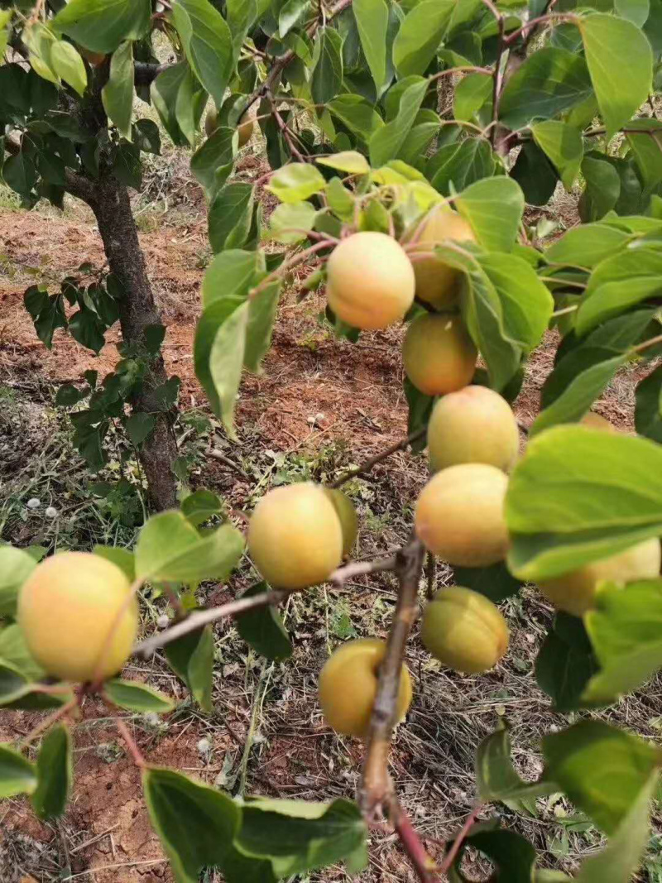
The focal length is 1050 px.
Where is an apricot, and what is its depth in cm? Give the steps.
Location: (78, 616)
Endpoints: (59, 554), (96, 674)
Span in the image = sqrt((96 - 59)^2 + (674 - 554)^2) = 126 px
Real span ≈ 4.9 cm
Distance from the camera = focal length * real span / span in the image = 1050 * 4.9 / 126 = 40.8 cm
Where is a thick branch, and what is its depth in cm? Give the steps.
Location: (390, 682)
Endpoints: (369, 817), (414, 539)
Span in the image = sqrt((414 - 369)^2 + (817 - 539)^2) = 282 px
Real span ≈ 12.1 cm
Distance from the camera = focal length * real span / span in the image = 1050 * 12.1 / 282 = 45.1 cm
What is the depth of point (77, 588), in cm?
40.7
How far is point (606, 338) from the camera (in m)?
0.486
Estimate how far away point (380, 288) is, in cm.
44.9
